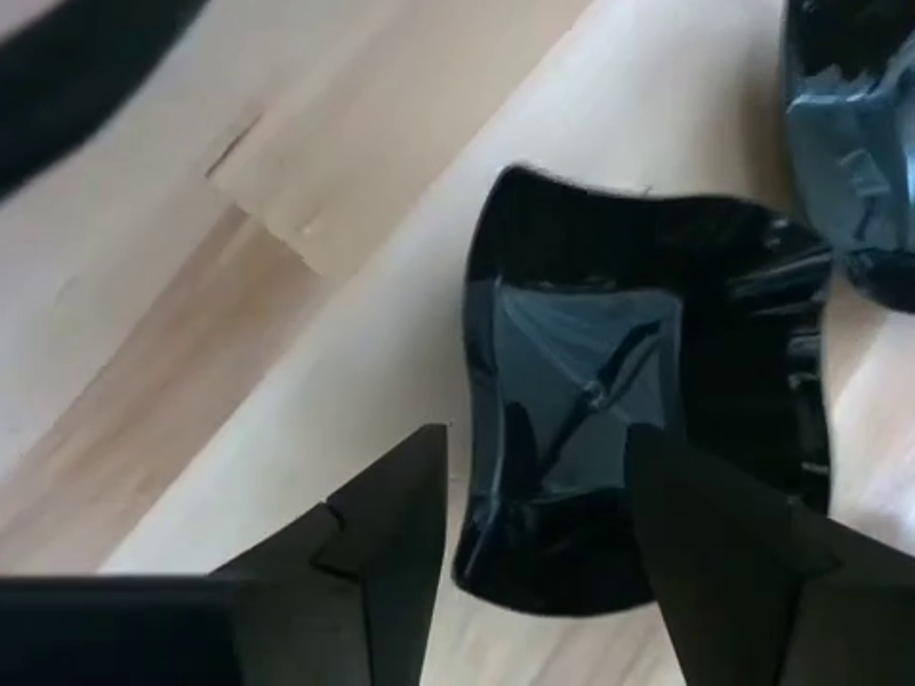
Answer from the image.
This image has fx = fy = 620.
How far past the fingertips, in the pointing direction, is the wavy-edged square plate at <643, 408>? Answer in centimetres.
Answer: 2.5 centimetres.
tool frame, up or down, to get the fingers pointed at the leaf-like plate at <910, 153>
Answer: Up.
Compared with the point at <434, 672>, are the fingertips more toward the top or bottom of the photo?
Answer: Top.
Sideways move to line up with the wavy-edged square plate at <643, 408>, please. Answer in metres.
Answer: Right: 0.024 metres.
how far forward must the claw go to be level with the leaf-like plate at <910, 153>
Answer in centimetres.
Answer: 8.2 centimetres.
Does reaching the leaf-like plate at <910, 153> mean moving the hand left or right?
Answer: Right.
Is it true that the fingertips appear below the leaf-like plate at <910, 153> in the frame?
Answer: Yes.
